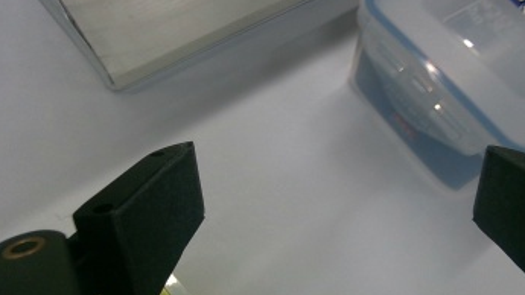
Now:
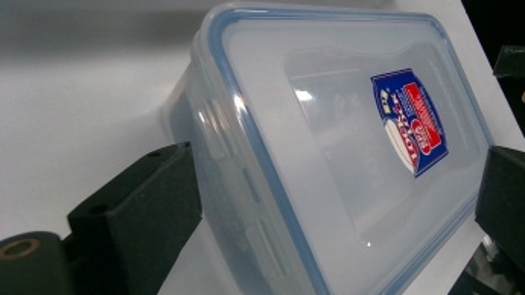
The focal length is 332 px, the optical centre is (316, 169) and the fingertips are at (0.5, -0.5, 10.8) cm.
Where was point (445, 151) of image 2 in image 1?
out of view
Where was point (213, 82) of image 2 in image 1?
[378, 31]
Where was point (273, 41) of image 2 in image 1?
out of view
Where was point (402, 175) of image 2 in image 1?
out of view
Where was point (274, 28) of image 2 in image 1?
out of view
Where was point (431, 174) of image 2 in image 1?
out of view
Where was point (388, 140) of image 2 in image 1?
out of view
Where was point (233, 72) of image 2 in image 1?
[389, 21]
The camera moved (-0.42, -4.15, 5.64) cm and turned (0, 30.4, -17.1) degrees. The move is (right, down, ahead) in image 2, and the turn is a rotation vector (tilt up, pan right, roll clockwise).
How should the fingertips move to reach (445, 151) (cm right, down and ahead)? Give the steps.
Same point in image 1: out of view, so can't triangulate
Depth ≈ 18.0 cm
Right of the camera = (x - centre x) × depth / focal length = (445 - 316) × 18.0 / 332 = 7.0 cm
Down from the camera = (y - centre y) × depth / focal length = (151 - 169) × 18.0 / 332 = -1.0 cm
From the fingertips = (right, down, depth) - fingertips = (7.0, -1.0, 18.0) - (0.5, -0.5, 10.8) = (6.5, -0.5, 7.2) cm
Between the fingers? no
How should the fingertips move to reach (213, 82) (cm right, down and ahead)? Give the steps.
Same point in image 1: (378, 31)
Lens distortion: small
Corrected for the turn = (378, 31) rotated by (0, -30.4, 17.1) degrees = (239, 27)
Parallax in y = 27 - 82 = -55 px
Pixels from centre = 27 - 169 = -142 px
Depth = (focal length × move down - pixels from centre × move ahead) / parallax = (332 × (-4.15) - (-142) × 5.64) / (-55) = (-1377.8 - (-800.88)) / (-55) = -576.92 / (-55) = 10.5 cm
Right of the camera = (x - centre x) × depth / focal length = (213 - 316) × 10.5 / 332 = -3.3 cm
Down from the camera = (y - centre y) × depth / focal length = (82 - 169) × 10.5 / 332 = -2.8 cm
From the fingertips = (right, down, depth) - fingertips = (-3.3, -2.8, 10.5) - (0.5, -0.5, 10.8) = (-3.8, -2.3, -0.3) cm
Between the fingers? no
